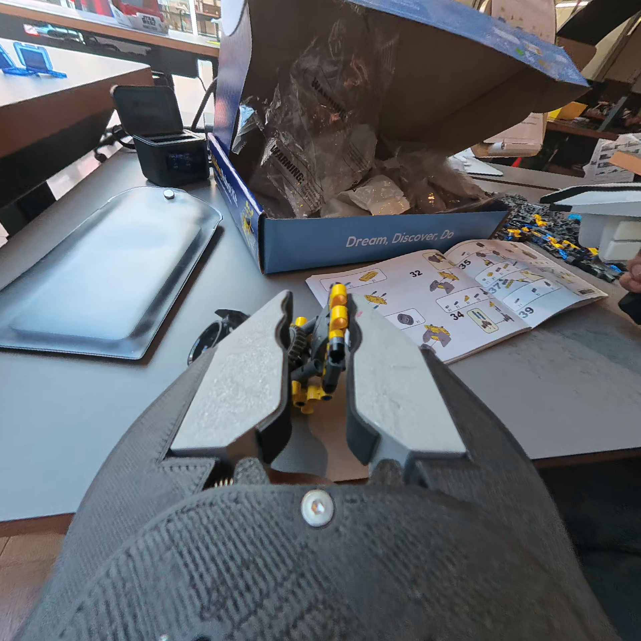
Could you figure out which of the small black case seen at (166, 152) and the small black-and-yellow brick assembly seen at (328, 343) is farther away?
I think the small black case.
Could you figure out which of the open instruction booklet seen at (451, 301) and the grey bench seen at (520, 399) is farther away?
I think the open instruction booklet.
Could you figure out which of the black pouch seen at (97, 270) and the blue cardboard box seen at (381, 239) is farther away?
I think the blue cardboard box.
